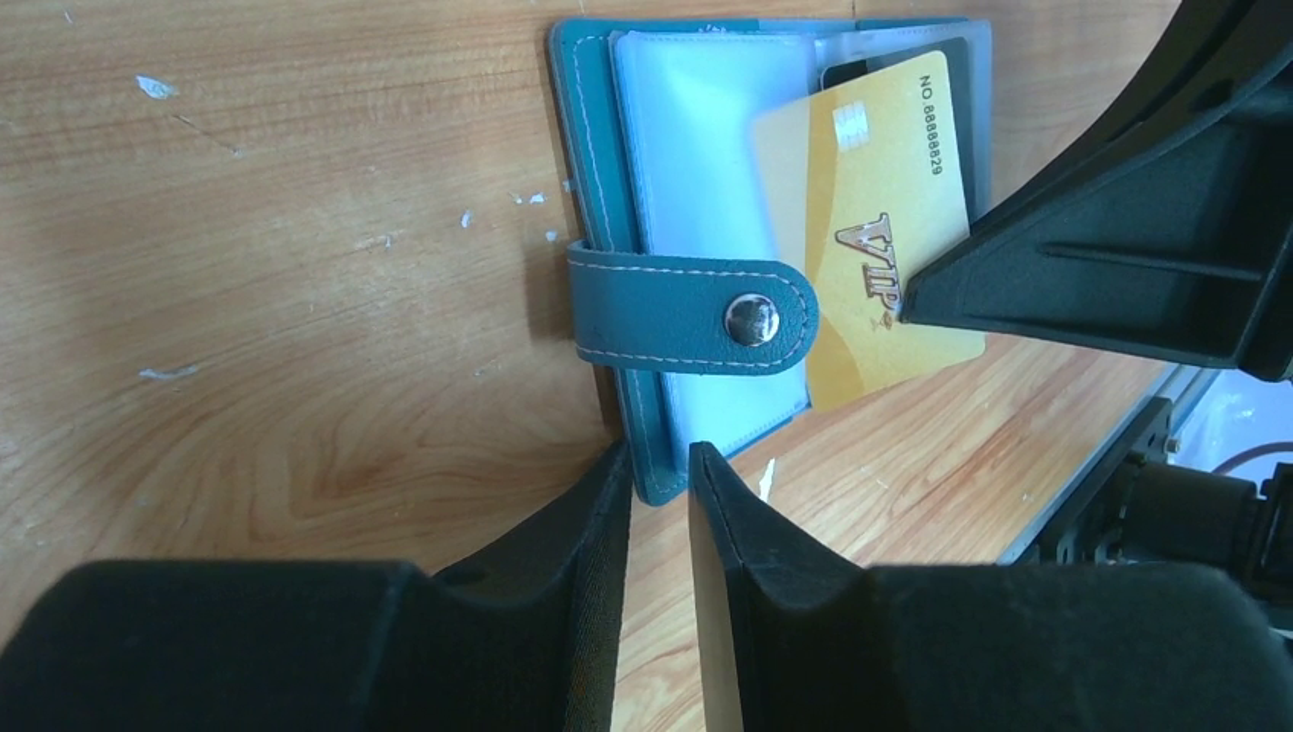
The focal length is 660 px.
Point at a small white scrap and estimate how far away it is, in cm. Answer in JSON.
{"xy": [159, 90], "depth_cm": 9.0}
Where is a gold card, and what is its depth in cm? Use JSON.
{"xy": [854, 148], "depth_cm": 16.3}
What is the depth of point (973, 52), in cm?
18.9
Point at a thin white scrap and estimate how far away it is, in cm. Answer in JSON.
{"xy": [154, 374], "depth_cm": 9.5}
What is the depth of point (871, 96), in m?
0.160
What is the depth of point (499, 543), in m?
0.089
